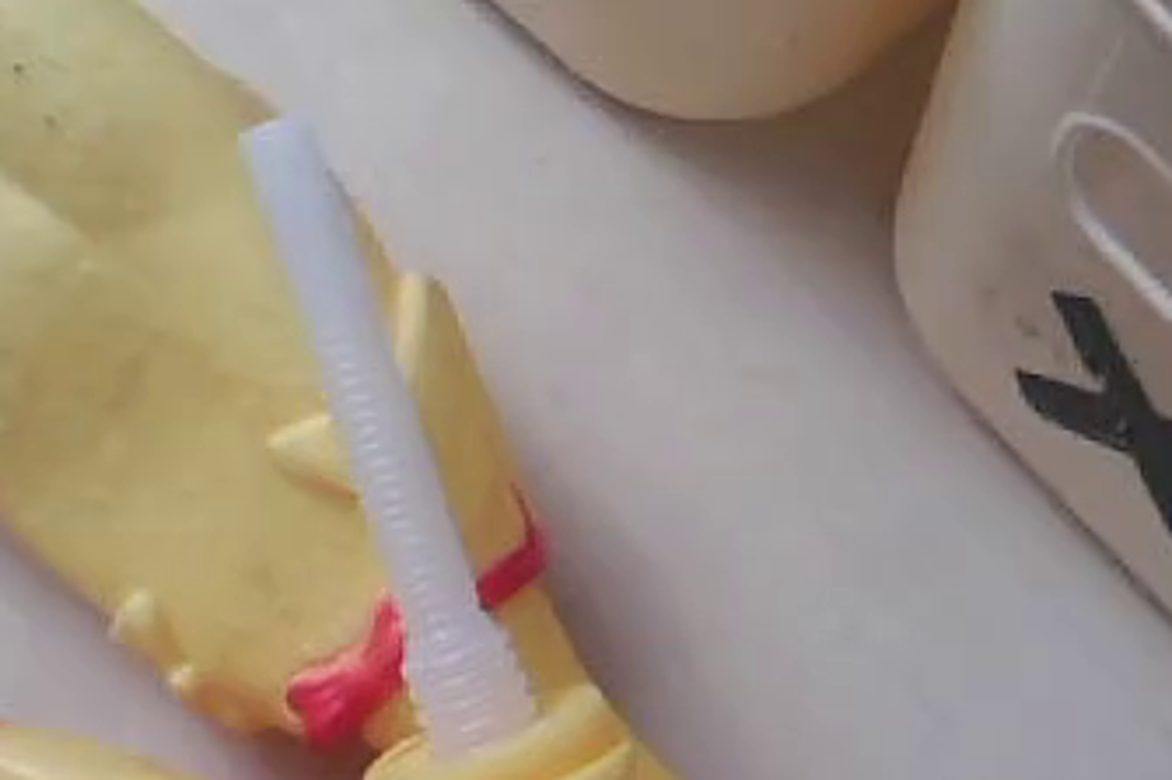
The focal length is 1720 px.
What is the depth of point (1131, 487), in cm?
30.3
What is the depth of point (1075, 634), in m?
0.333
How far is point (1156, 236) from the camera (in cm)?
24.9
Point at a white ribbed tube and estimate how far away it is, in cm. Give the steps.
Location: (463, 669)
Endpoints: (259, 126), (489, 742)
Span in the image = √((489 - 259)² + (742 - 126)²) = 658 px
Actual span ≈ 9.6 cm
Depth = focal length · actual span / span in the image = 1720 · 9.6 / 658 = 25.1 cm
